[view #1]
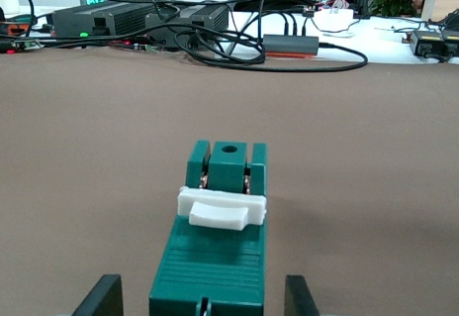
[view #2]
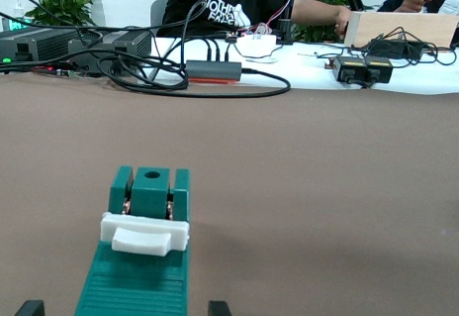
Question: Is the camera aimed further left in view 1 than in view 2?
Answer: Yes.

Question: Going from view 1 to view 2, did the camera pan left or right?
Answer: Right.

